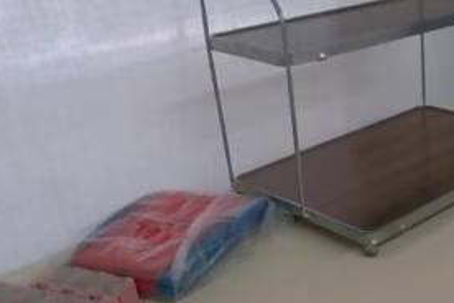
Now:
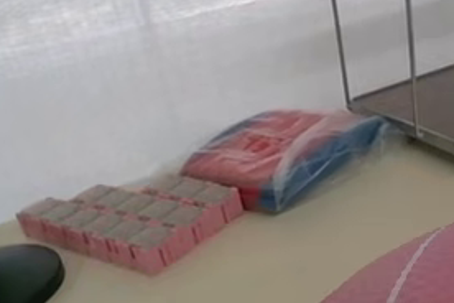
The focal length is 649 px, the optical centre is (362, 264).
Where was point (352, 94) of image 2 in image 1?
[236, 172]
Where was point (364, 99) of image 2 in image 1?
[248, 177]
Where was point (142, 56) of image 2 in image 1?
[19, 144]
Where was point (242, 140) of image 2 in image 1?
[132, 226]
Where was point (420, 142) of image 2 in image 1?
[306, 221]
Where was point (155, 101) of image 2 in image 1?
[34, 187]
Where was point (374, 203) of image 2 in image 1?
[269, 286]
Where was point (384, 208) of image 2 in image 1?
[279, 291]
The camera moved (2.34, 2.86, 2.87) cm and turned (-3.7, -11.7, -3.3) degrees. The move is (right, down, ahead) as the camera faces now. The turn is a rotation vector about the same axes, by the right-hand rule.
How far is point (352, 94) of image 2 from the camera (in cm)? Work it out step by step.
Same point in image 1: (236, 172)
Lens distortion: small
Corrected for the turn = (236, 172) rotated by (3.7, 11.7, 3.3) degrees = (376, 127)
Disparity in y = 127 - 94 = 33 px
Pixels from centre = 127 - 264 = -137 px
Depth = (focal length * move down - pixels from centre * move ahead) / disparity = (649 * 2.86 - (-137) * 2.87) / 33 = (1856.14 - (-393.19)) / 33 = 2249.33 / 33 = 68.2 cm
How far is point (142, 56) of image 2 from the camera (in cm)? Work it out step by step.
Same point in image 1: (19, 144)
Lens distortion: too large to triangulate
Estimated depth ~ 57.7 cm
